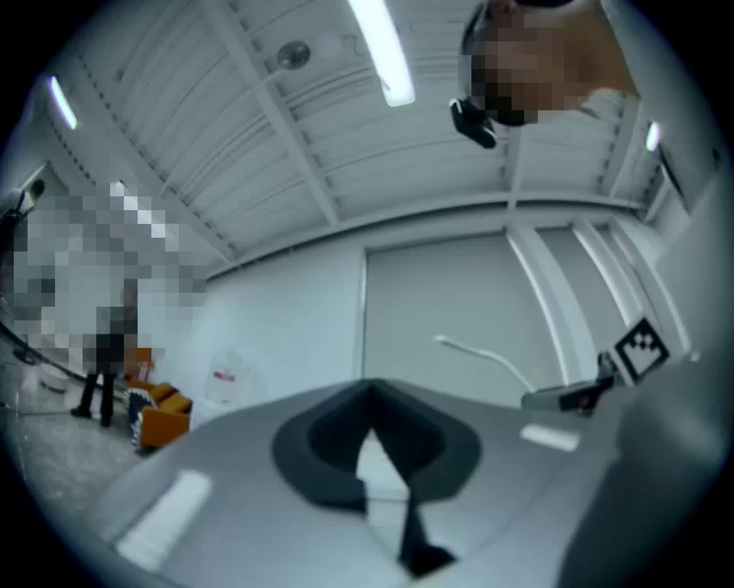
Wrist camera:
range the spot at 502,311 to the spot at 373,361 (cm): 108
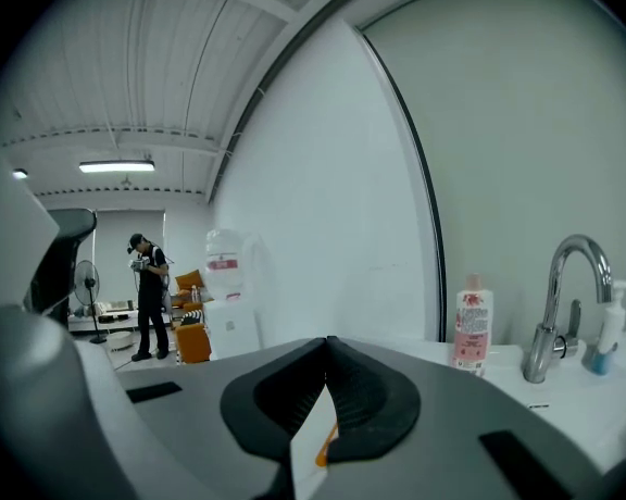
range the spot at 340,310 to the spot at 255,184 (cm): 107
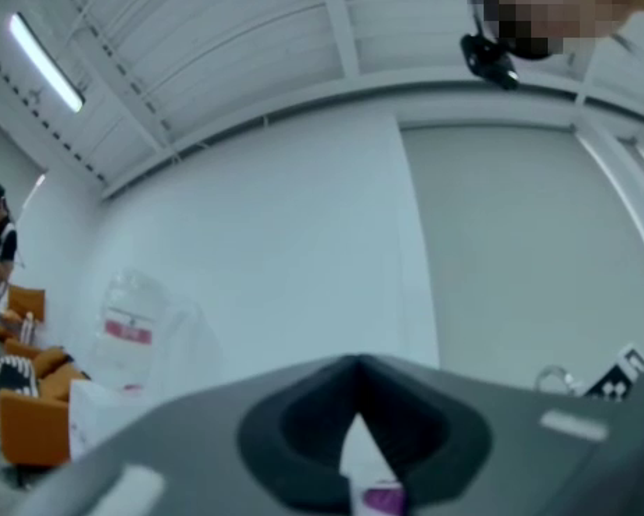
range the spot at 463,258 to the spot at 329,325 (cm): 60
